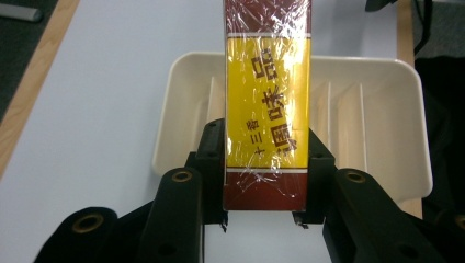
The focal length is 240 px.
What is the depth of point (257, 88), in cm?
7.5
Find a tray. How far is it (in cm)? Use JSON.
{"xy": [384, 110], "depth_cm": 25.3}
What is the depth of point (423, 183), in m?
0.194
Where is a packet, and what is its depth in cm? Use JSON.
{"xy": [268, 103], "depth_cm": 7.5}
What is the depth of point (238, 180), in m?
0.077
